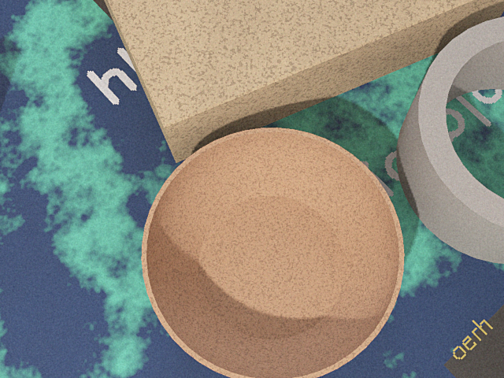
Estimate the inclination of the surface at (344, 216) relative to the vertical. 44°.
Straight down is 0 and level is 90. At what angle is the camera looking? 18°.
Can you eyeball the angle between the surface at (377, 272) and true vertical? 32°.
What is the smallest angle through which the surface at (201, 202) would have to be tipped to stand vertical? 42°.
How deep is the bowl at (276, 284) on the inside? 0.032 m.
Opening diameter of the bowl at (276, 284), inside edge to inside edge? 0.101 m.
